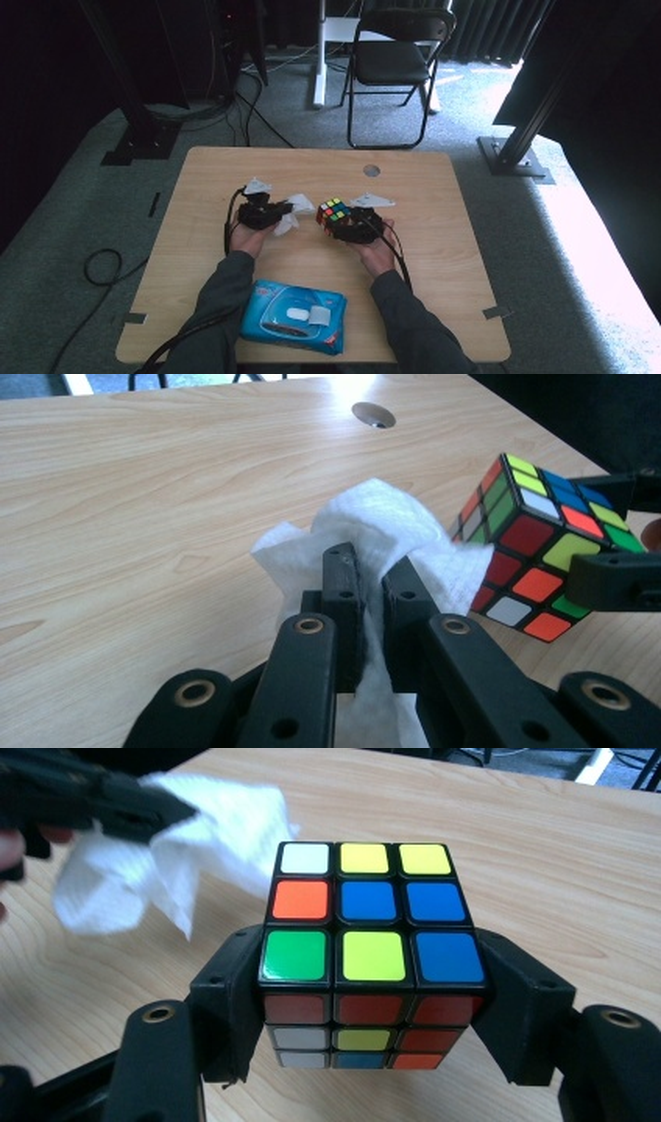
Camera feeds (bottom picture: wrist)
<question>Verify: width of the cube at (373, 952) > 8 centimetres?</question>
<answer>no</answer>
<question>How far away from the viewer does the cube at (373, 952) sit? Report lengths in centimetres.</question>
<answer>7.4</answer>
